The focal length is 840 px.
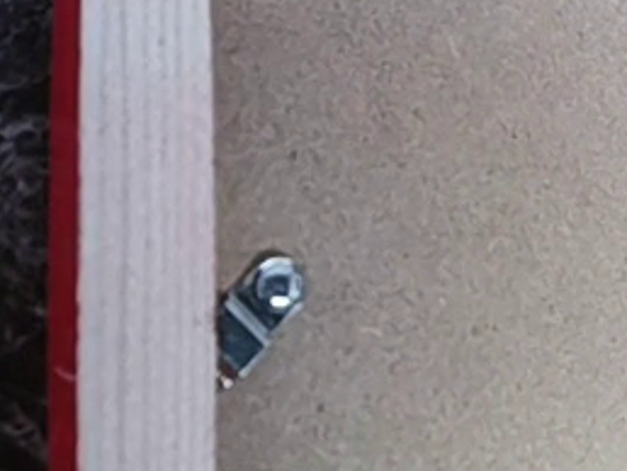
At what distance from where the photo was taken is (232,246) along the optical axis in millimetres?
107

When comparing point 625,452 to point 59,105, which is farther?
point 625,452

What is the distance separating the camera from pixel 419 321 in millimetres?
118

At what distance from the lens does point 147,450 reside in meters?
0.09

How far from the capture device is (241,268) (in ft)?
0.35

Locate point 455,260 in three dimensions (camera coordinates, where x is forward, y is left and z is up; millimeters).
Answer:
(122, -21, -4)

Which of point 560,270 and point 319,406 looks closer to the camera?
point 319,406

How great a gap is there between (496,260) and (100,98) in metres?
0.07

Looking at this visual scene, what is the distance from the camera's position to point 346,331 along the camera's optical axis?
112 mm

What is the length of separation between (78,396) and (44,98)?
0.140ft

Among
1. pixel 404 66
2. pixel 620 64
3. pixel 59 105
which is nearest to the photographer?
pixel 59 105

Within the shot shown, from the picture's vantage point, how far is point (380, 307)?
0.378ft

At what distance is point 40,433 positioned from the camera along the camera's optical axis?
100 mm

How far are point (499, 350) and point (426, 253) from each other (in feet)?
0.06

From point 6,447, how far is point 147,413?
0.03 meters

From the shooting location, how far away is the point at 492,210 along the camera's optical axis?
126 millimetres

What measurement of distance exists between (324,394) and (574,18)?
0.08 meters

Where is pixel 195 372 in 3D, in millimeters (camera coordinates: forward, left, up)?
(89, 13, -15)

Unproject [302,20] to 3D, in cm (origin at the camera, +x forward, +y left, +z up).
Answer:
(11.6, 0.1, 3.0)

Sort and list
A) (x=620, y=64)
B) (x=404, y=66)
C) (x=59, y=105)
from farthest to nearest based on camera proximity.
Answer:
(x=620, y=64), (x=404, y=66), (x=59, y=105)

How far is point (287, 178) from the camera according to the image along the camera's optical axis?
0.11m

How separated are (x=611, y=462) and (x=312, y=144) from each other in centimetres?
7.3

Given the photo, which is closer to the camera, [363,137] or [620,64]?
[363,137]
